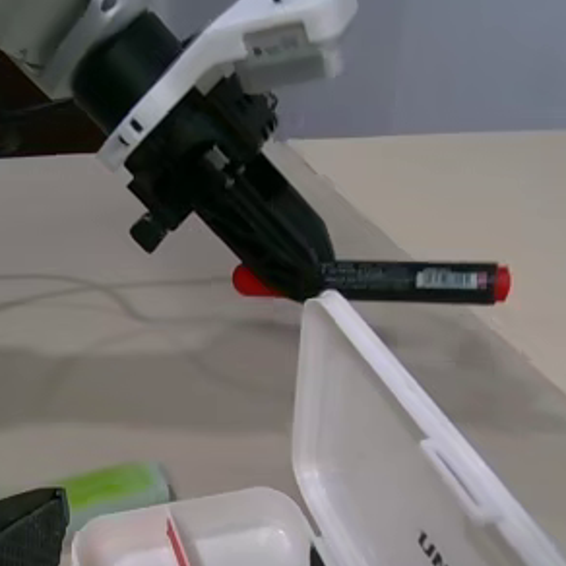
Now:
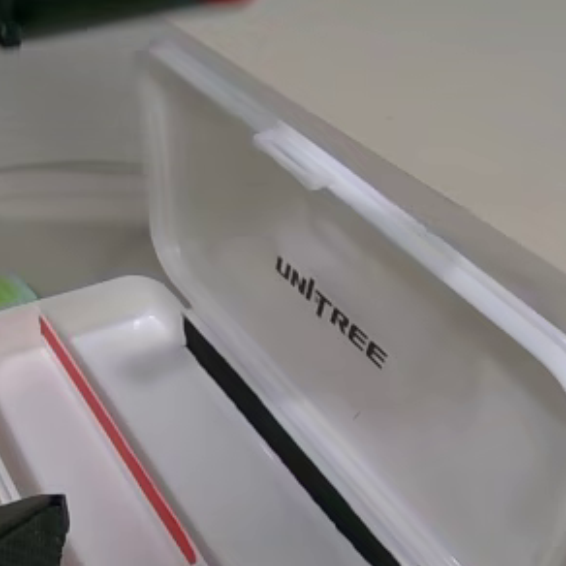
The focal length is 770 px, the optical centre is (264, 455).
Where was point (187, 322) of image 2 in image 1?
[314, 550]
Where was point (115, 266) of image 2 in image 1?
[249, 468]
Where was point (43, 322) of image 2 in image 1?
[170, 524]
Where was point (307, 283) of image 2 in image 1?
out of view
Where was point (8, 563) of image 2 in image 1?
on the gripper
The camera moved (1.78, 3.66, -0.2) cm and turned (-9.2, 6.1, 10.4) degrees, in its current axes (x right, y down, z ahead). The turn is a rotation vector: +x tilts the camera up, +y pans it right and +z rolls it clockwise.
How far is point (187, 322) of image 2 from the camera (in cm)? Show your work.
In image 1: (314, 550)
Lens distortion: small
Corrected for the turn = (314, 550) rotated by (9.2, -6.1, -10.4) degrees = (237, 423)
Disparity in y = 423 − 322 = 101 px
Pixels from centre = 423 − 455 = -32 px
Depth = (focal length × move down − pixels from centre × move ahead) / disparity = (770 × 3.66 − (-32) × (-0.2)) / 101 = (2818.2 − 6.4) / 101 = 2811.8 / 101 = 27.8 cm
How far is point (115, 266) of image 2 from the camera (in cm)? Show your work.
In image 1: (249, 468)
Lens distortion: small
Corrected for the turn = (249, 468) rotated by (9.2, -6.1, -10.4) degrees = (158, 354)
Disparity in y = 354 − 266 = 88 px
Pixels from centre = 354 − 455 = -101 px
Depth = (focal length × move down − pixels from centre × move ahead) / disparity = (770 × 3.66 − (-101) × (-0.2)) / 88 = (2818.2 − 20.2) / 88 = 2798 / 88 = 31.8 cm
